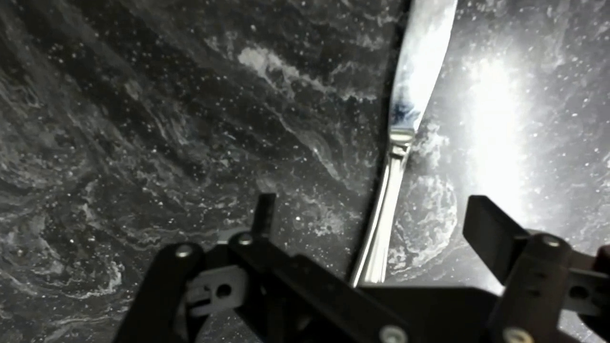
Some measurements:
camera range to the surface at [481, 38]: 6.4 inches.
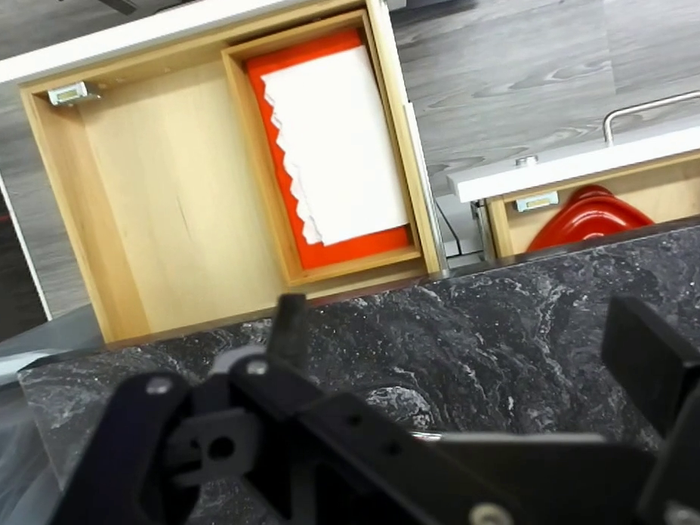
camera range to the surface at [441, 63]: 50.9 inches.
